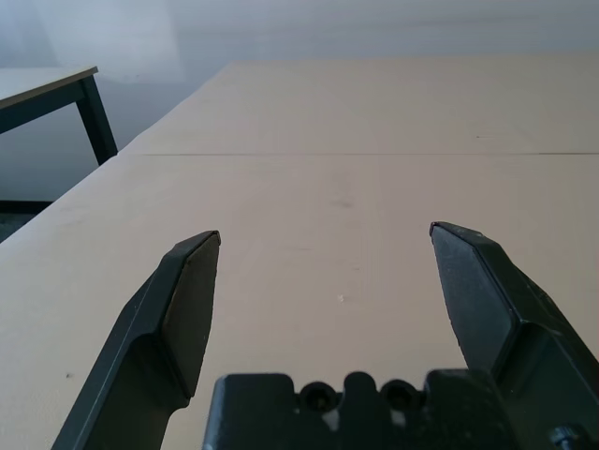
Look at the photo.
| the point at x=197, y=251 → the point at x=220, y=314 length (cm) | 14.6 |
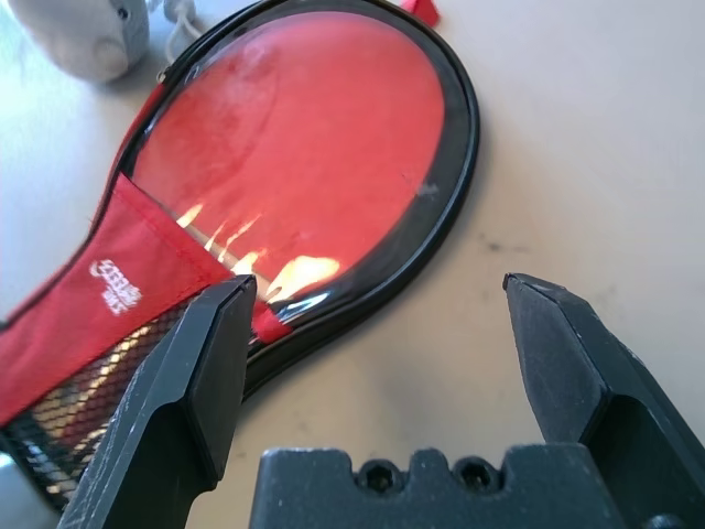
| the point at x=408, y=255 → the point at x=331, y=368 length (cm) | 6.1 |
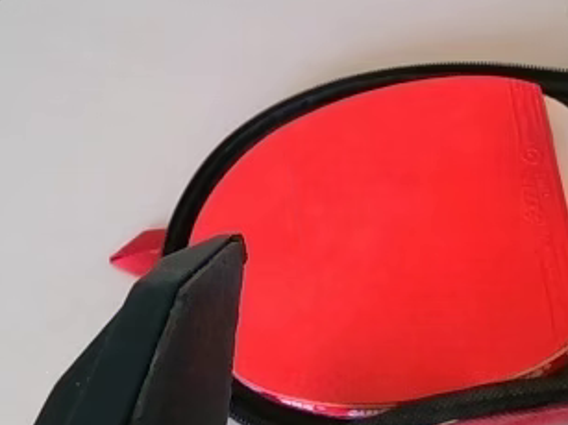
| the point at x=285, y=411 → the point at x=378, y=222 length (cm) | 7.5 |
